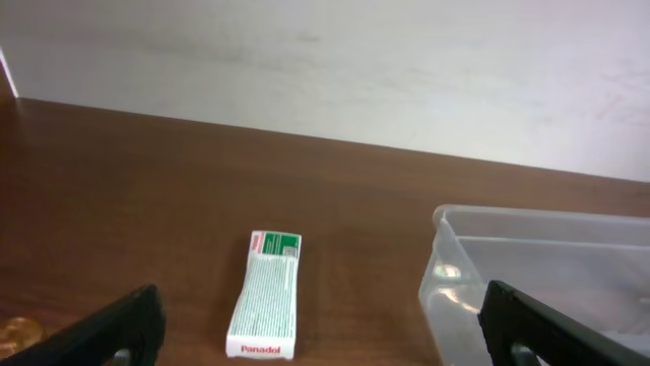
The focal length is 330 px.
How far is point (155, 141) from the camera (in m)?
0.52
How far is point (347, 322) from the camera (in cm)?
29.5
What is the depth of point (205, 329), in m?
0.27
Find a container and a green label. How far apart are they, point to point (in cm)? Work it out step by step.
Container: at (572, 257), depth ~ 34.2 cm
Green label: at (280, 243), depth ~ 32.4 cm
Offset across the image ~ 30.3 cm
Depth offset = 34.2 - 32.4 = 1.8 cm
Distance = sqrt(offset across the image**2 + depth offset**2) = sqrt(30.3**2 + 1.8**2) = 30.4 cm
